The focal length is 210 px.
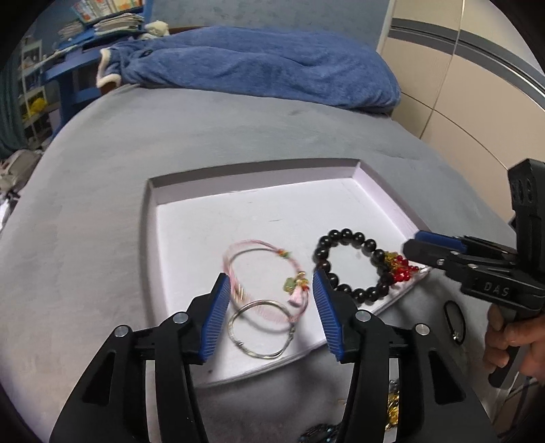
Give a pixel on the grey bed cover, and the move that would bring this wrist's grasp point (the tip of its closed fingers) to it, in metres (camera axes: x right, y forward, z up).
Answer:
[102,211], offset (-0.199, 0.054, 0.050)

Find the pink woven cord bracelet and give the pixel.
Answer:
[262, 268]

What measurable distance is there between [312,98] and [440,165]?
575 mm

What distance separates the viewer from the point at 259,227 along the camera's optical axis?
21.1 cm

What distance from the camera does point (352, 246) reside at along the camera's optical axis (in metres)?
0.21

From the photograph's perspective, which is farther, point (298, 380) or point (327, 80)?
point (327, 80)

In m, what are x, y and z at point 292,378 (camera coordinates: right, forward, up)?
(0.014, 0.120, -0.109)

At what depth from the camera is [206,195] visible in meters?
0.23

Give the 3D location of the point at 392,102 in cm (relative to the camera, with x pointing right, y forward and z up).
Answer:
(57.5, 75.3, 58.8)

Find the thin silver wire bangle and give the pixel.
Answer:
(262, 326)

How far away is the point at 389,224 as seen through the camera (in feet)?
0.84

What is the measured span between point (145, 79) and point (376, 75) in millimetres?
1001

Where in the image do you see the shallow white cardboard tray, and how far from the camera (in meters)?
(371, 185), 0.285 meters

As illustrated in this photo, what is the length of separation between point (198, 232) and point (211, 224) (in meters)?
0.02

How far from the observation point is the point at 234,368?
0.388ft

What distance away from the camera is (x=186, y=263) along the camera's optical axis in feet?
0.55

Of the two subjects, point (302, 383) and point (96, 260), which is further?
point (96, 260)

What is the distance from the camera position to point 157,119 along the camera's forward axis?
0.38 meters

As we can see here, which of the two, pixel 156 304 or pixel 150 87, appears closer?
pixel 156 304

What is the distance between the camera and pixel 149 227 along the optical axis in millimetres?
164

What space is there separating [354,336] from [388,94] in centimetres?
105.3
